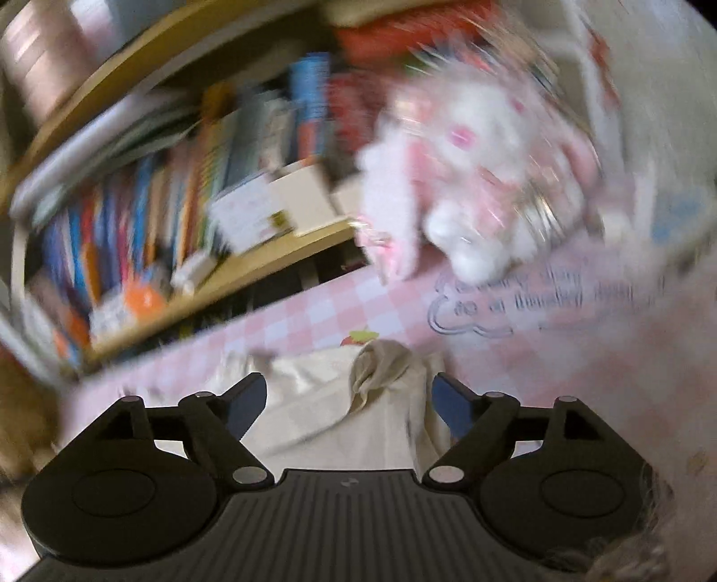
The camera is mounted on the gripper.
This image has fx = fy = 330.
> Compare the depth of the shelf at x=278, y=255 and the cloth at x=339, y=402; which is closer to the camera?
cloth
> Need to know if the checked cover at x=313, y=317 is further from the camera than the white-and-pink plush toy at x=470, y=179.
Yes.
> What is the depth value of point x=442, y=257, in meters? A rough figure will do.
0.31
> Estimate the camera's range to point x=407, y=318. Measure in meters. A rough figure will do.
0.27
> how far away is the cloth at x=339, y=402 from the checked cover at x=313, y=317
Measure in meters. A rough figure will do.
0.11
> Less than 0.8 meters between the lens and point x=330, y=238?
Yes.
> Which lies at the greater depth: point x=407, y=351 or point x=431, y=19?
point x=431, y=19
